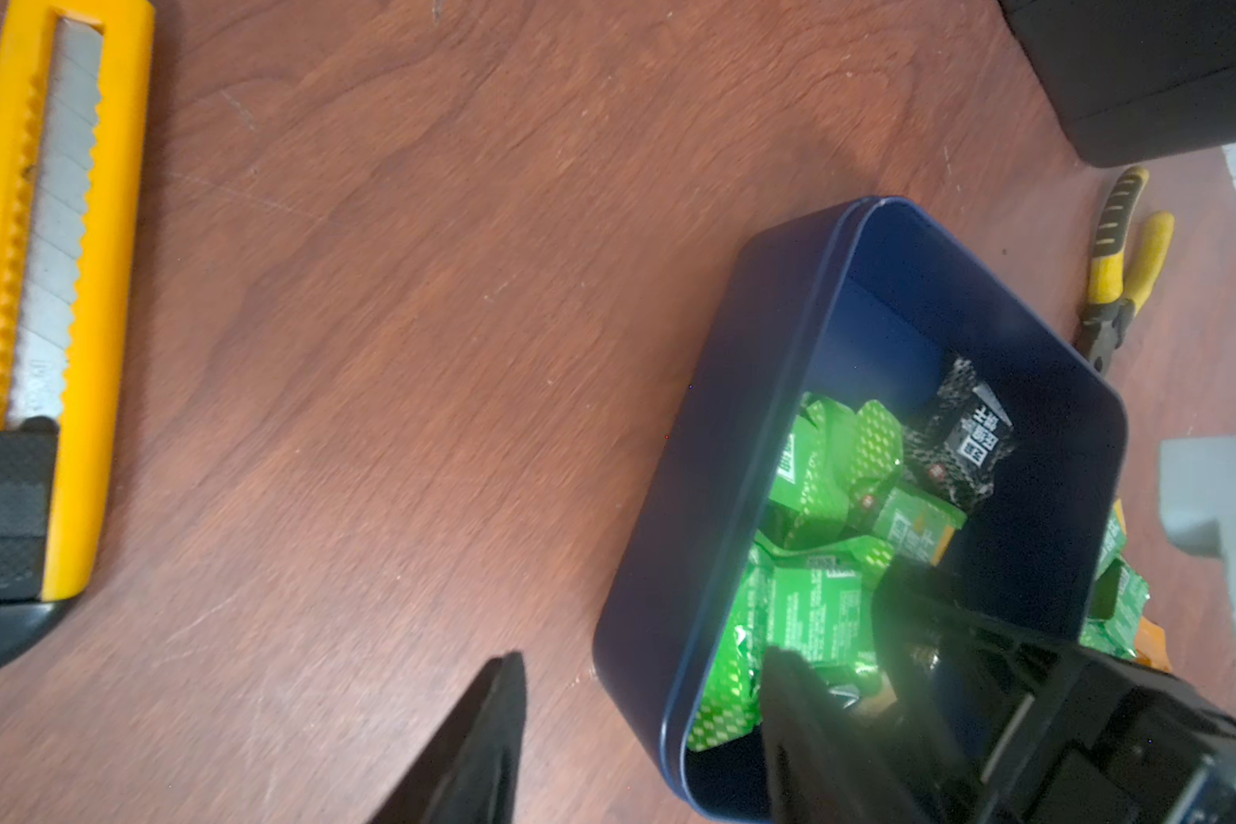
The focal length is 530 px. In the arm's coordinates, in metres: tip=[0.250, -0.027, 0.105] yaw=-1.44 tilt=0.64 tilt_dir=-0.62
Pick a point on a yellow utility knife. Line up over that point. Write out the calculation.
Yellow utility knife: pixel (38, 276)
Where the gripper would land: (523, 521)
Error right in the image ≈ -0.111 m
Error up in the image ≈ 0.070 m
Image right, in the arm's axes = (cos(yaw), sin(yaw)) = (cos(-1.44), sin(-1.44)) = (0.130, -0.991)
Image up, in the arm's axes = (-sin(yaw), cos(yaw)) = (0.991, 0.130)
Move = error right · image right + error up · image up = -0.111 · (0.130, -0.991) + 0.070 · (0.991, 0.130) = (0.055, 0.119) m
New position = tip + move = (0.250, -0.027) + (0.055, 0.119) = (0.305, 0.092) m
Distance to move = √(0.055² + 0.119²) = 0.131 m
Lined up before moving (within 0.02 m)? 0.131 ≥ 0.02, so no
